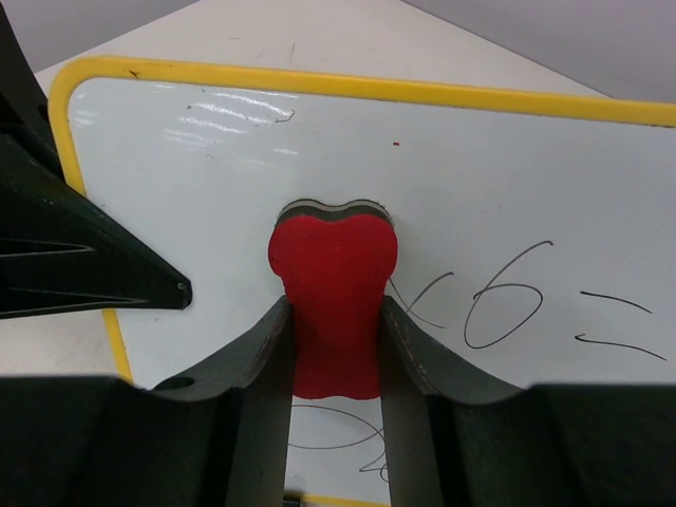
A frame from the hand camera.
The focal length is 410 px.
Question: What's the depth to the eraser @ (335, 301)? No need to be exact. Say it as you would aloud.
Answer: Thirteen centimetres

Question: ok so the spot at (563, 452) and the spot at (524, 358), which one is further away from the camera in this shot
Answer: The spot at (524, 358)

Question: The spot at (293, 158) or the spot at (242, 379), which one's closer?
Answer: The spot at (242, 379)

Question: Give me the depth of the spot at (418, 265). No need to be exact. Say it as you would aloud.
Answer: Fifteen centimetres

